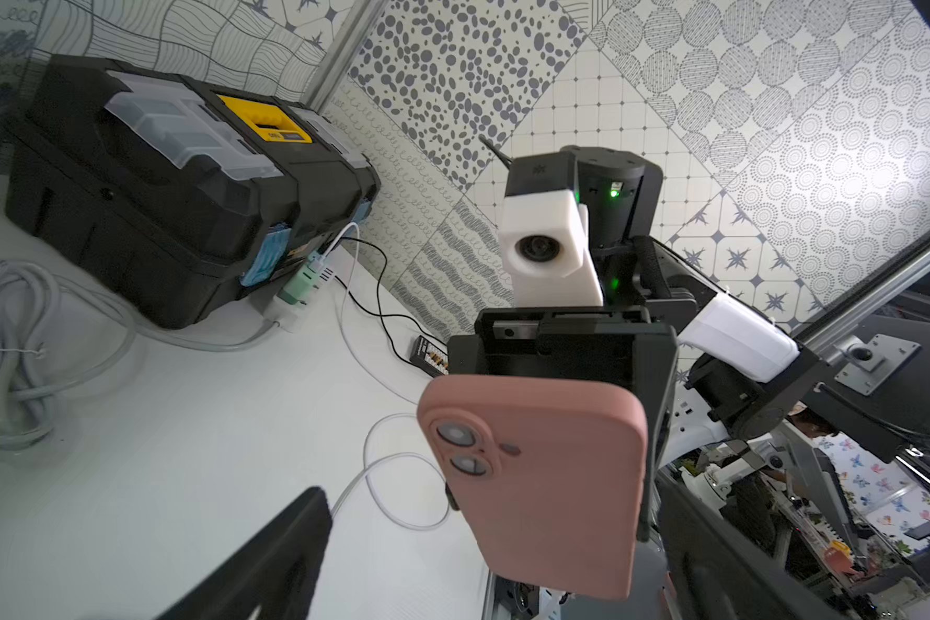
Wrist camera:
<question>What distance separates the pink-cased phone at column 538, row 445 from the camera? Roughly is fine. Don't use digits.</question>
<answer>one hundred twelve millimetres</answer>
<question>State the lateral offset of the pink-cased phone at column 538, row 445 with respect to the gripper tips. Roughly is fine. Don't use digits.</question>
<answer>right fourteen millimetres</answer>
